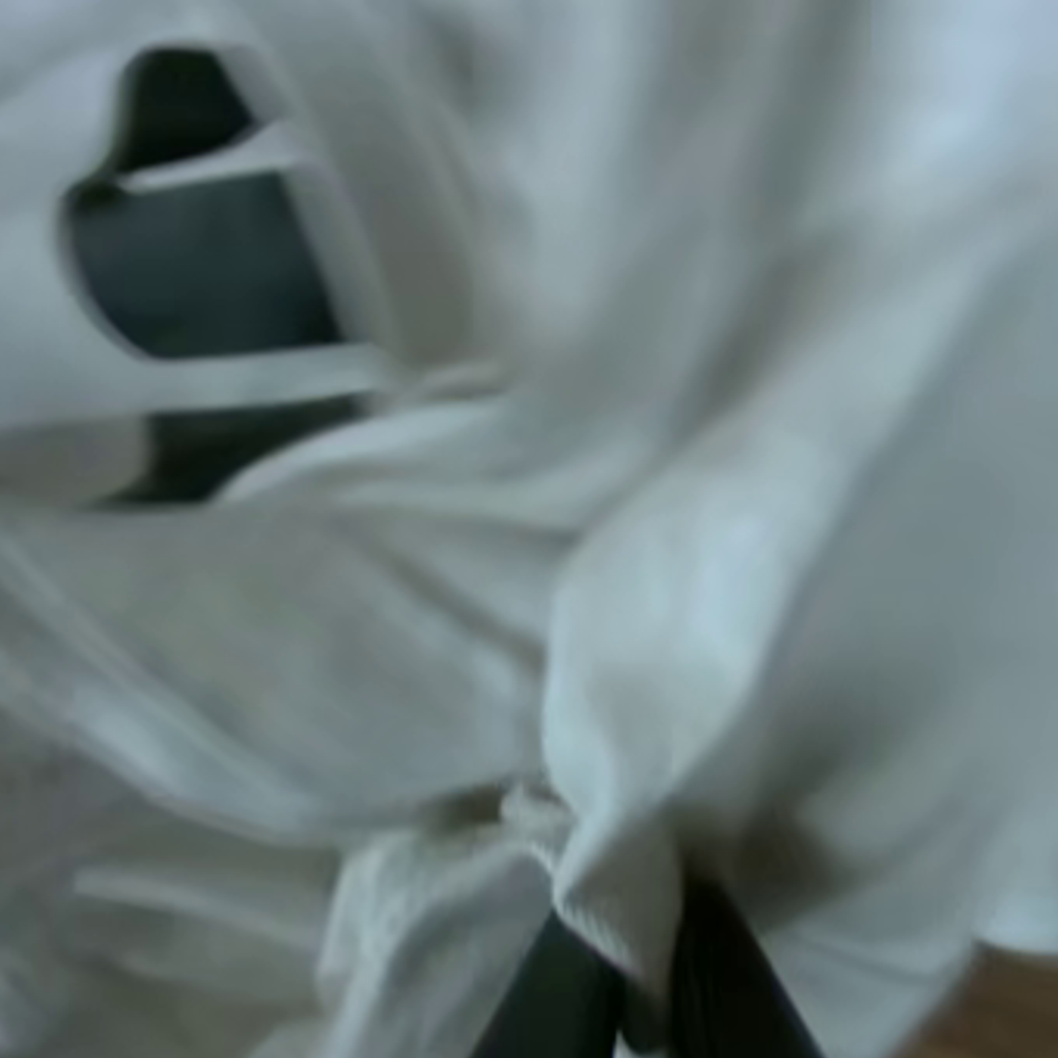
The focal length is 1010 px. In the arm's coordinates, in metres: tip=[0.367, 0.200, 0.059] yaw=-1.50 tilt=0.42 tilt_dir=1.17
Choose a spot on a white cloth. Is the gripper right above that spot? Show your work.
White cloth: at (801, 262)
Going straight down, the gripper lands at: (797, 728)
Gap right in the image ≈ -0.005 m
Gap up in the image ≈ 0.061 m
Image right, in the arm's axes = (cos(yaw), sin(yaw)) = (cos(-1.50), sin(-1.50)) = (0.071, -0.997)
Image up, in the arm's axes = (-sin(yaw), cos(yaw)) = (0.997, 0.071)
Move = gap right × image right + gap up × image up = -0.005 × (0.071, -0.997) + 0.061 × (0.997, 0.071) = (0.060, 0.009) m
Goal = tip + move = (0.367, 0.200) + (0.060, 0.009) = (0.427, 0.209) m
Distance to move = √(0.060² + 0.009²) = 0.061 m
Lined up (within 0.02 m)? 0.061 ≥ 0.02, so no
